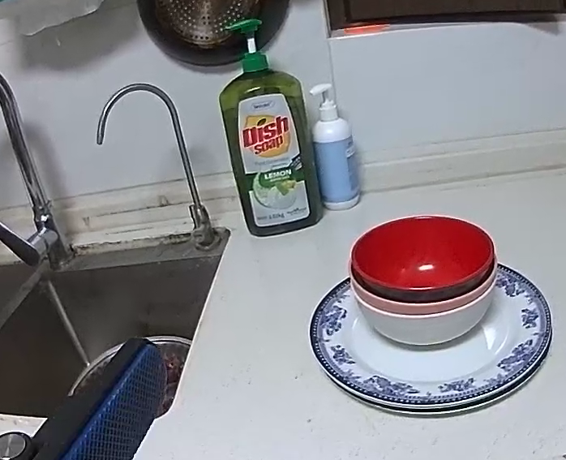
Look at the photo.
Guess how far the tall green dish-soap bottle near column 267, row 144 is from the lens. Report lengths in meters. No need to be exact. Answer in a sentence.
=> Along the camera's viewing axis, the tall green dish-soap bottle near column 267, row 144 is 0.64 meters out.
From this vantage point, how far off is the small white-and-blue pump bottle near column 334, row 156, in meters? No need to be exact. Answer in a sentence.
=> The small white-and-blue pump bottle near column 334, row 156 has a depth from the camera of 0.69 meters.
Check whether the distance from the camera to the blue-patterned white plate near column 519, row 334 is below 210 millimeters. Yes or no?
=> no
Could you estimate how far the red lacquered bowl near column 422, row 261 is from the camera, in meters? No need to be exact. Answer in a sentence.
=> The red lacquered bowl near column 422, row 261 appears at a camera distance of 0.46 meters.
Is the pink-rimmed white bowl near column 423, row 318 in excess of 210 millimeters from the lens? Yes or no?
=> yes
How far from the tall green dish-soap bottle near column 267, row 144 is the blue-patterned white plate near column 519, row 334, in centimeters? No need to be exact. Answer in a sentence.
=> Between the blue-patterned white plate near column 519, row 334 and the tall green dish-soap bottle near column 267, row 144, the distance is 39 centimeters.
